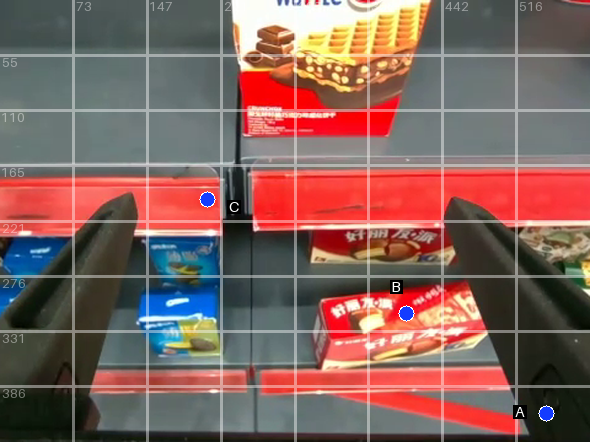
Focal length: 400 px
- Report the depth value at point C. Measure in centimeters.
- Around 23.7 centimeters.
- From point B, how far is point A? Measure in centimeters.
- Roughly 41.8 centimeters.
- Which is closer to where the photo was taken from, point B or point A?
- Point A is closest.
